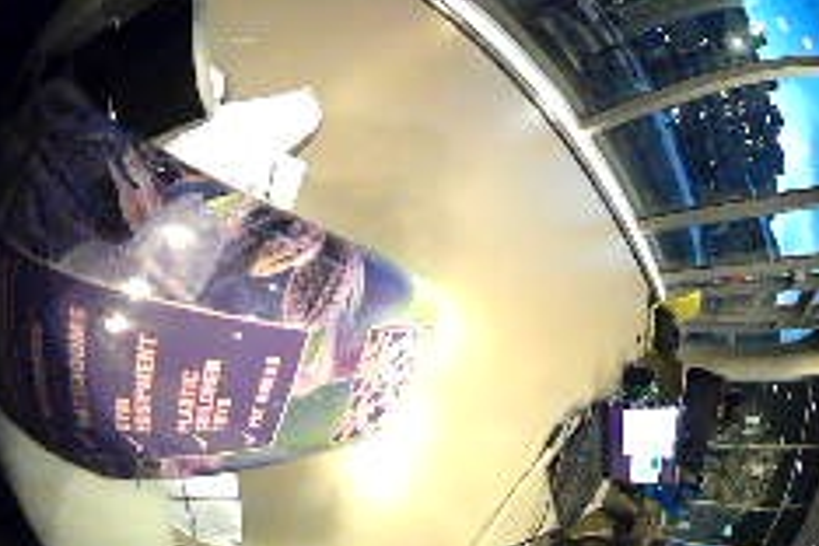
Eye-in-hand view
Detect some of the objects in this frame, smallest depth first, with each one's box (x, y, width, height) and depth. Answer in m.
- white paper: [161, 88, 161, 122]; 0.196 m
- computer monitor: [609, 402, 70, 81]; 0.547 m

